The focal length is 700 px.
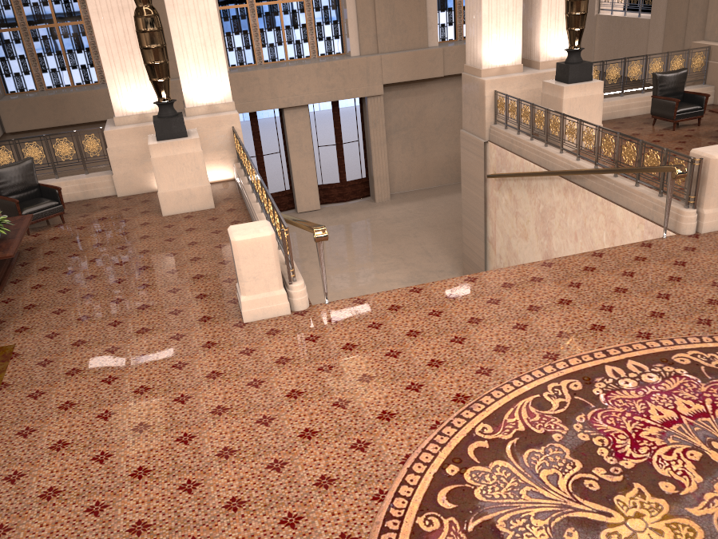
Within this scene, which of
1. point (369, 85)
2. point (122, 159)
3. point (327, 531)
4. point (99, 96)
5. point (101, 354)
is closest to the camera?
point (327, 531)

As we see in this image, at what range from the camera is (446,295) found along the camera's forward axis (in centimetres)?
663

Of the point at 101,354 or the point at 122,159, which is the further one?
the point at 122,159

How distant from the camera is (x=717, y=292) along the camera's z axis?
20.3ft

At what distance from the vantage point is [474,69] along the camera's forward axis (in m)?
12.0

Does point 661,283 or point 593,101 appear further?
point 593,101

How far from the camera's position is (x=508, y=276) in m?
6.90

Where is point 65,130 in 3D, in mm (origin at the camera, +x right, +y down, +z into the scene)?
(-6894, -3232, 17067)

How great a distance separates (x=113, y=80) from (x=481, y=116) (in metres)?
5.75

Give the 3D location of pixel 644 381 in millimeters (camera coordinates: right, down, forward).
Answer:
(2087, 813, 5037)

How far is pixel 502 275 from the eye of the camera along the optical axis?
6.93 m

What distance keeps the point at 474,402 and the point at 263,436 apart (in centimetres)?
152

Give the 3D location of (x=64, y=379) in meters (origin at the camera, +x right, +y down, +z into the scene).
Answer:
(-2.44, 0.91, 5.82)

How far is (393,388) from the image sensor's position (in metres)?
5.24

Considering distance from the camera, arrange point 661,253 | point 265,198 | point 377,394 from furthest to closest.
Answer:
point 265,198 > point 661,253 > point 377,394

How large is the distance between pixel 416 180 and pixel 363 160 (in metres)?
1.66

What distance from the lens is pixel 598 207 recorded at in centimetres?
891

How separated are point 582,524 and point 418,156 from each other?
16386mm

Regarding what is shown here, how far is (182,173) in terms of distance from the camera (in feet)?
31.3

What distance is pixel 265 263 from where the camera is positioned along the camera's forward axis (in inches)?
250

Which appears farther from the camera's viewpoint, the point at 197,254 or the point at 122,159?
the point at 122,159

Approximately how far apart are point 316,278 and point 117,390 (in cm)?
932

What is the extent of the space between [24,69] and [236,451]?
49.1ft
